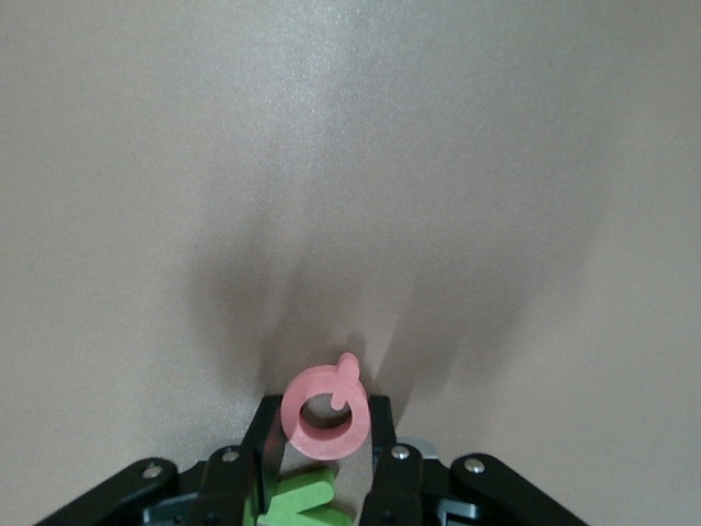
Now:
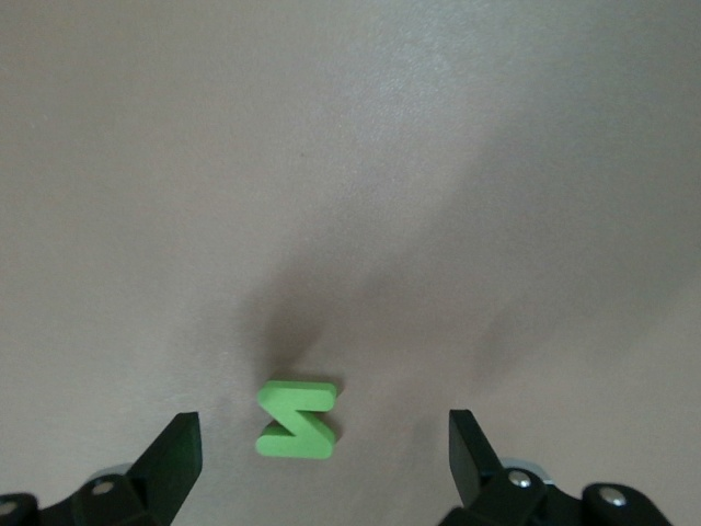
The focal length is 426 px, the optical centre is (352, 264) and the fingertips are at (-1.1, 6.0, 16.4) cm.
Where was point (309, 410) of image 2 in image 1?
[310, 508]
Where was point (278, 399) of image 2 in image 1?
[275, 509]
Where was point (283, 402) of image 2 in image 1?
[280, 511]
